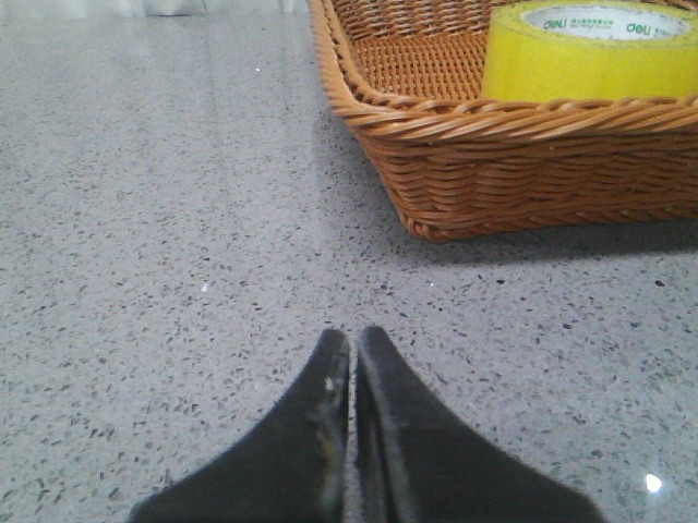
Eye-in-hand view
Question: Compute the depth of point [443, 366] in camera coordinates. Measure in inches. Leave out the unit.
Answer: 6.7

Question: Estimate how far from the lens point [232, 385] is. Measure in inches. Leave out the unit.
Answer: 6.5

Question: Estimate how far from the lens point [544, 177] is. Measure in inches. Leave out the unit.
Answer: 7.6

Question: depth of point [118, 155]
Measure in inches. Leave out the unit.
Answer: 11.8

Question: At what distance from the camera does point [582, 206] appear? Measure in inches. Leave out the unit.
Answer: 8.4

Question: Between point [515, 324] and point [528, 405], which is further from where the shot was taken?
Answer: point [515, 324]

